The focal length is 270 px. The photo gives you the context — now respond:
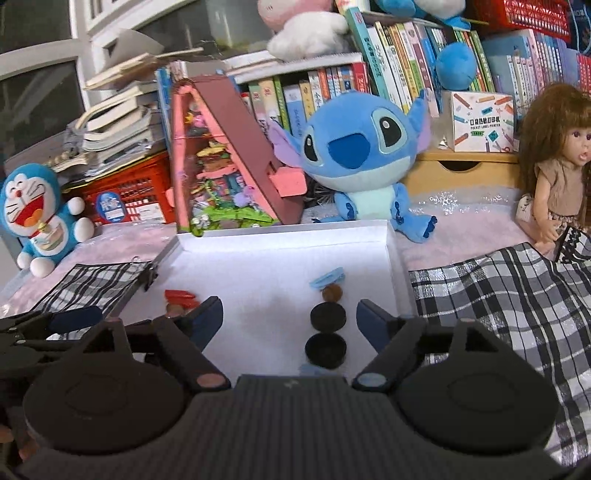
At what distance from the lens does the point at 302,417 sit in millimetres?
45

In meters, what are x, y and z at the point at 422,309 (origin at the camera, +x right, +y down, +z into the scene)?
(0.121, 0.069, 0.230)

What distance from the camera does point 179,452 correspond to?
33 millimetres

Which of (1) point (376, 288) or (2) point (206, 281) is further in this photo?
(2) point (206, 281)

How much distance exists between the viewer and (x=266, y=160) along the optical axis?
365 millimetres

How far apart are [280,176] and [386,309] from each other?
0.699ft

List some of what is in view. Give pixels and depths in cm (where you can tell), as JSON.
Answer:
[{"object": "Doraemon plush", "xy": [37, 214]}, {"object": "brown coin", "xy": [331, 292], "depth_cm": 25.8}]

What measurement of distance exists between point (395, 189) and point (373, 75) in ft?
0.626

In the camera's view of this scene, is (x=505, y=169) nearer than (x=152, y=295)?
No

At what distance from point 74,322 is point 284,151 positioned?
0.327 meters

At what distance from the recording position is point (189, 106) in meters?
0.296

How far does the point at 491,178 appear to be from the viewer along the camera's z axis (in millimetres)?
348

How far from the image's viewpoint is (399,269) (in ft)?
0.829

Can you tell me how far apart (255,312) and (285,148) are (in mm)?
227

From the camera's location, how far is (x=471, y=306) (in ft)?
0.684

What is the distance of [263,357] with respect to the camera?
218 mm

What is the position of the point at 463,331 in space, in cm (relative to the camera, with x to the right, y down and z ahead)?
(5.4, 3.1, 7.1)

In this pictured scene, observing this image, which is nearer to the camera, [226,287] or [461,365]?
[461,365]
